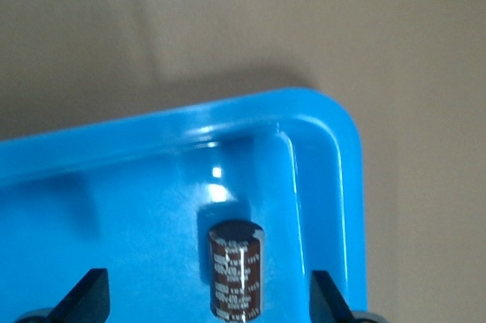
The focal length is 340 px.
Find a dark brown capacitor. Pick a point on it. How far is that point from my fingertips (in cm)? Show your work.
Where the fingertips would meet: pixel (209, 289), depth: about 16.4 cm
Dark brown capacitor: pixel (237, 274), depth: about 16.9 cm
Forward = object depth - fingertip depth = 16.9 - 16.4 = 0.5 cm
Right of the fingertips: about 1.4 cm
Down from the fingertips: about -0.6 cm
Total distance = sqrt(forward^2 + right^2 + down^2) = sqrt(0.5^2 + 1.4^2 + (-0.6)^2) = 1.6 cm
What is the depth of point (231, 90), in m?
0.17
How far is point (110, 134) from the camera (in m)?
0.14
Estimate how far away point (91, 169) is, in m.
0.17
